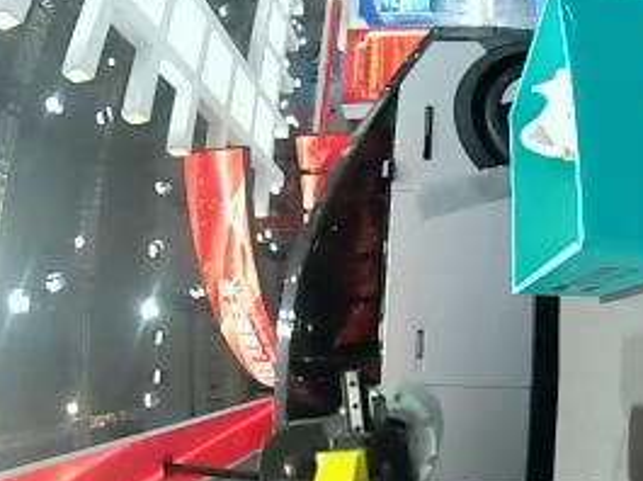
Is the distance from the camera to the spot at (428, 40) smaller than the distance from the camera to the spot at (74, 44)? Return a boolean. true
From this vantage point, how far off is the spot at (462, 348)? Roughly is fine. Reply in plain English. It's 2.6 m away.
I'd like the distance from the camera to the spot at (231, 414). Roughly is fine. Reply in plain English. 6.7 m, roughly.
